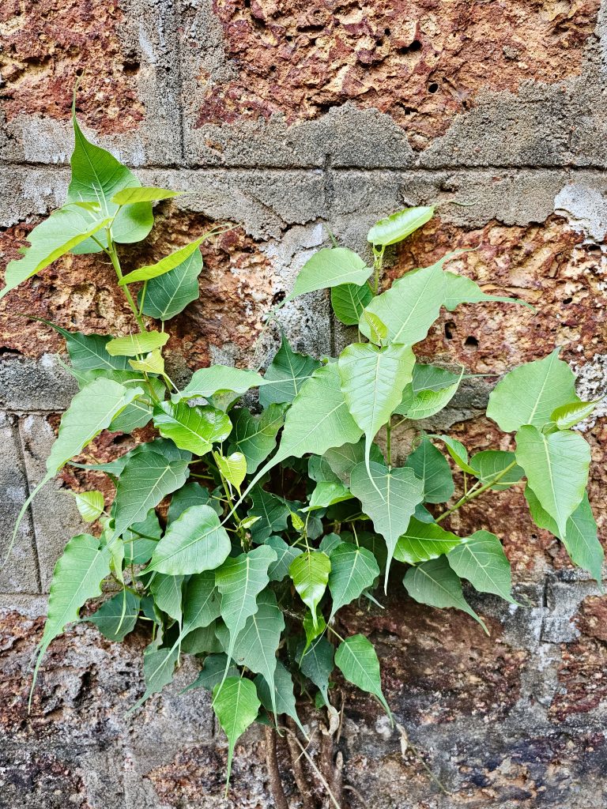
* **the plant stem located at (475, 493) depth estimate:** 0.691 meters.
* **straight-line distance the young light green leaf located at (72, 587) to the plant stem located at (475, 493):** 0.421 meters.
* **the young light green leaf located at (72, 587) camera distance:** 0.648 meters.
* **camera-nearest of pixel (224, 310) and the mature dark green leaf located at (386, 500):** The mature dark green leaf located at (386, 500).
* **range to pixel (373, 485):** 0.632 meters.
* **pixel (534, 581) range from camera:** 0.789 meters.
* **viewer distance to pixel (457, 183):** 0.724 meters.
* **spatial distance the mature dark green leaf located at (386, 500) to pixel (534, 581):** 0.279 meters.
